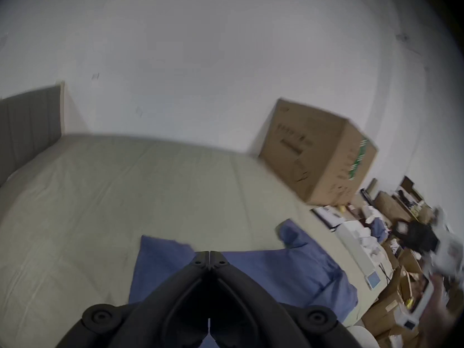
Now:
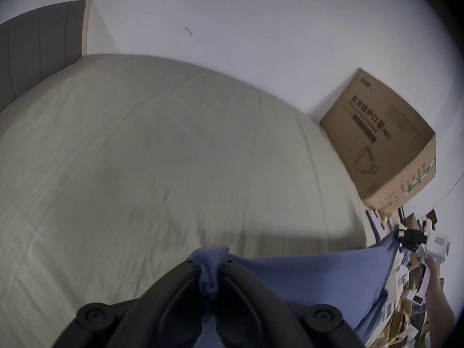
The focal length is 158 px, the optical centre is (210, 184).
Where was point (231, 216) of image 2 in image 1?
[174, 232]
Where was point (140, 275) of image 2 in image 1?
[127, 263]
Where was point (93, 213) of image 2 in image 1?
[100, 238]
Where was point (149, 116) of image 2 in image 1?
[122, 185]
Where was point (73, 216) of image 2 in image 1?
[89, 241]
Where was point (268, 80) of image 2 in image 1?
[207, 136]
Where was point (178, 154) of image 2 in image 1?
[141, 205]
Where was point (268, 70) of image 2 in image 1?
[204, 128]
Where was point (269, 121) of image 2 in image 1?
[204, 171]
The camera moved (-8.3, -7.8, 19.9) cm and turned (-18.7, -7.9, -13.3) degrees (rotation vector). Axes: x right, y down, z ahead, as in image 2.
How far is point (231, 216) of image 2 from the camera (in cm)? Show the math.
In image 1: (174, 232)
Lens distortion: small
Corrected for the turn = (174, 232) rotated by (18.7, 7.9, 13.3) degrees = (194, 172)
Shift in y = 172 - 216 = -44 px
Pixels from centre = 172 - 184 = -12 px
Depth = (focal length · move down - pixels from centre · move ahead) / shift = (158 · (-7.8) - (-12) · 19.9) / (-44) = (-1232.4 - (-238.8)) / (-44) = -993.6 / (-44) = 22.6 cm
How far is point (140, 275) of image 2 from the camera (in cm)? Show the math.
In image 1: (127, 263)
Lens distortion: too large to triangulate
Depth by eye ≈ 15.2 cm
